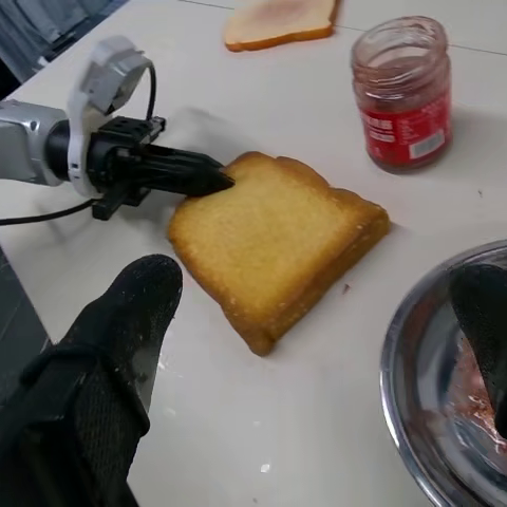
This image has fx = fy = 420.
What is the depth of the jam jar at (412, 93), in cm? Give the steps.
True span ≈ 5.5 cm
Edges: (357, 101), (450, 88)
Span in pixels = √((450 − 357)² + (101 − 88)²) = 94 px
Distance from the camera = focal length × true span ÷ span in pixels = 420 × 5.5 ÷ 94 = 24.6 cm
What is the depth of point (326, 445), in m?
0.207
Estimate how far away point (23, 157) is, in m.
0.323
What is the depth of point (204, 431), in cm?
23.1
